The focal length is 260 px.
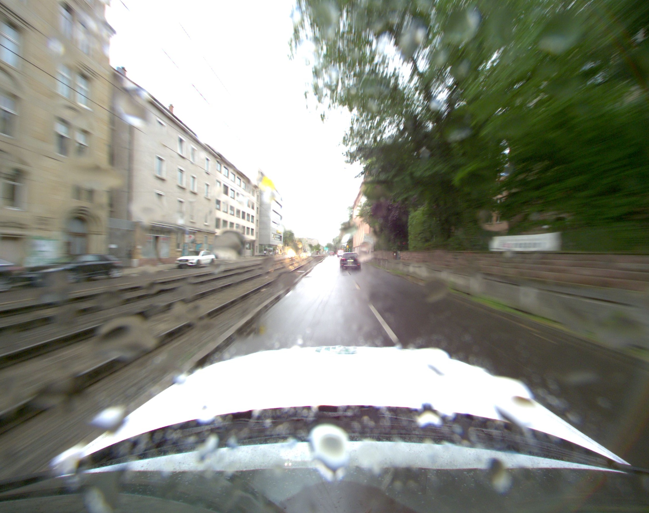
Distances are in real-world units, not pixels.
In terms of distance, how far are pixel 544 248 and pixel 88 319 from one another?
1229cm

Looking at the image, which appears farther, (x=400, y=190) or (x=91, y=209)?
(x=91, y=209)

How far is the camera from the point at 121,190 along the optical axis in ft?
72.1

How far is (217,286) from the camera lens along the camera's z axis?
9.81m

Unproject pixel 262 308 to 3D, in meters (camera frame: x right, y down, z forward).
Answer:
(-1.57, 1.31, 6.64)

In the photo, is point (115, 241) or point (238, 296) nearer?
point (238, 296)

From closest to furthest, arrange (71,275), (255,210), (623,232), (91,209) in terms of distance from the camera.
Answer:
(623,232) → (71,275) → (91,209) → (255,210)

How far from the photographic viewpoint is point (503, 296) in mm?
6315

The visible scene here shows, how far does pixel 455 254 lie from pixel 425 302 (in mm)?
6840

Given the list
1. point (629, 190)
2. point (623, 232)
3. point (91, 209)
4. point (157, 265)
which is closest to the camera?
point (623, 232)

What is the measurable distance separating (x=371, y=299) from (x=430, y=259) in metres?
9.88

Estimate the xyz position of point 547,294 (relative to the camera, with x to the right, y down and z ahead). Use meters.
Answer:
(4.49, 0.75, 5.01)

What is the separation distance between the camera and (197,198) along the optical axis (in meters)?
31.5

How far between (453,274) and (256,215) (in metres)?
58.2

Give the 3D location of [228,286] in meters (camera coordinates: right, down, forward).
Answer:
(-3.97, 1.20, 10.75)

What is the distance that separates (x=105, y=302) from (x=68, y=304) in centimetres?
77

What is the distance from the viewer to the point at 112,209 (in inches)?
868

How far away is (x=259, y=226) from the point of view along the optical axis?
64183mm

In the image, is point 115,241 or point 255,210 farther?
point 255,210

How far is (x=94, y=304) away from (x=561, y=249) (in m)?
13.5

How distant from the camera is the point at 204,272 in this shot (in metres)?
16.7

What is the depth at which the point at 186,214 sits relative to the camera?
29159 millimetres

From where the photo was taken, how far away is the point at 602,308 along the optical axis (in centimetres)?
396
